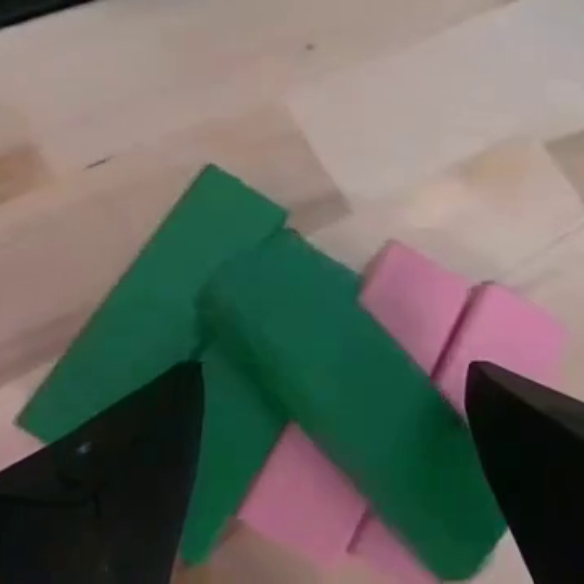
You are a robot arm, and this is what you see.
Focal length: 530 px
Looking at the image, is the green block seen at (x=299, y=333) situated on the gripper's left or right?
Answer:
left
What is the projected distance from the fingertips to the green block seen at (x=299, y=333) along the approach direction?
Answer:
0.01 meters
